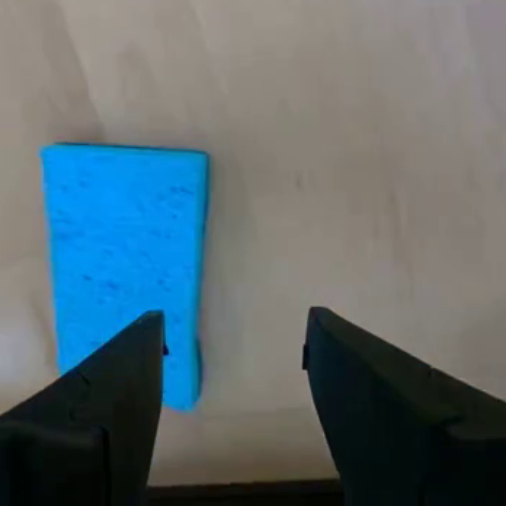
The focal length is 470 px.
Should the hand be moved left or right to match up with the flat blue sponge? Tell me briefly.
Left, as far as I can tell.
Along the approach vector, what's the offset from the TCP to the flat blue sponge? Tell me briefly.
6.5 cm from the fingertips.
